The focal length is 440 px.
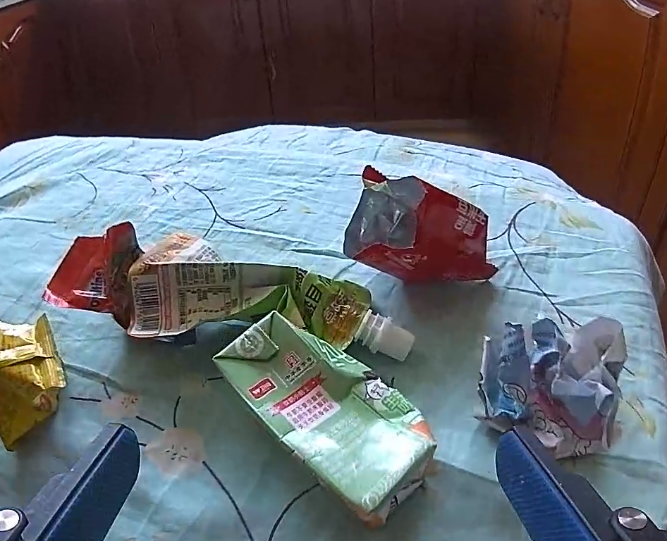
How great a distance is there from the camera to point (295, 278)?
0.207 metres

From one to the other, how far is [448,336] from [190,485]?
144mm

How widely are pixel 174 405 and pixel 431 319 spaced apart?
138 millimetres

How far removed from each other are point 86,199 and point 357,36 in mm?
1194

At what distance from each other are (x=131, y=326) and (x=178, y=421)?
0.051 metres

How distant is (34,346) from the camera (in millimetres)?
173

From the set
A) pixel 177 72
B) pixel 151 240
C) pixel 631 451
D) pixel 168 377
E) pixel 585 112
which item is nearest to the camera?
pixel 631 451

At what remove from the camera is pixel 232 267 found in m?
0.205

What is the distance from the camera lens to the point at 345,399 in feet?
0.490

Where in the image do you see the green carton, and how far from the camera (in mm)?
[328,418], 143 mm

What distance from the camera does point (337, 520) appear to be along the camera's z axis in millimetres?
149

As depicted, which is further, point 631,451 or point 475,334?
point 475,334

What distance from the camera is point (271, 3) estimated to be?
118.1 centimetres

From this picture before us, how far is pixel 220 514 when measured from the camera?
15.0 centimetres

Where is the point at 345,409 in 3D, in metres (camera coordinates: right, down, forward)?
(0.004, 0.048, 0.146)

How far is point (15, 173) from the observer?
0.425m

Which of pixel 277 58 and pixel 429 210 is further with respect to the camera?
pixel 277 58

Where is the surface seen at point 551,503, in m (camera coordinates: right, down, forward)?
(0.047, 0.048, 0.074)

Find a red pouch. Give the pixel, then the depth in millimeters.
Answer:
[420,231], 203 millimeters
